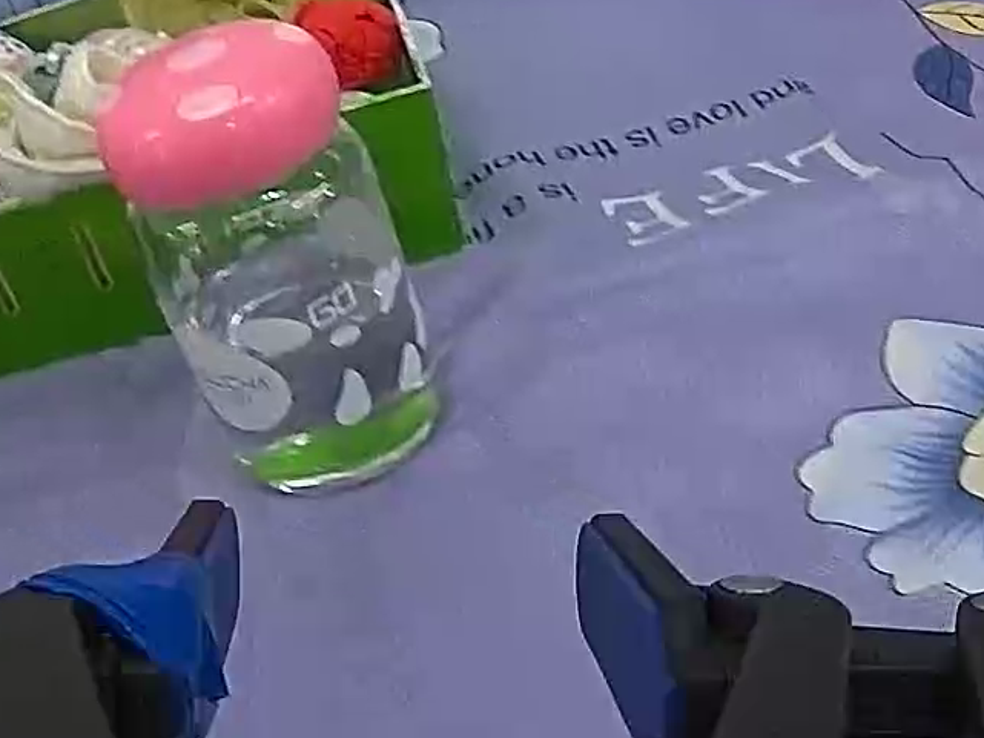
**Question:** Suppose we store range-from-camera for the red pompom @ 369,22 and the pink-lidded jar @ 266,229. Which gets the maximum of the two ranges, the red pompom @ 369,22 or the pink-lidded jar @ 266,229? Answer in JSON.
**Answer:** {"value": "the red pompom"}

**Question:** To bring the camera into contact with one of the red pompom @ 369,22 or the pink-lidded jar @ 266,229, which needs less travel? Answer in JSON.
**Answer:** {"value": "the pink-lidded jar"}

